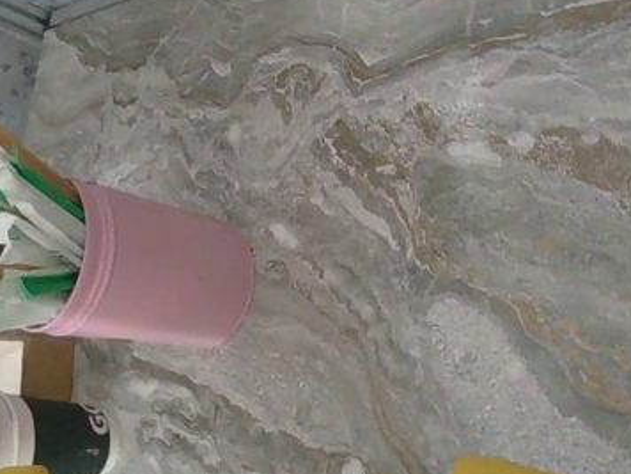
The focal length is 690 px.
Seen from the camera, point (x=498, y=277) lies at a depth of 42.5cm.
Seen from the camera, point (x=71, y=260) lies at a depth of 41.3cm.
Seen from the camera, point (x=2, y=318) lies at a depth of 38.4cm.
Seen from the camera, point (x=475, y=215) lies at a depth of 44.1cm.
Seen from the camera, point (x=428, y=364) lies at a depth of 44.2cm.
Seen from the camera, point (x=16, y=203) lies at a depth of 37.1cm.
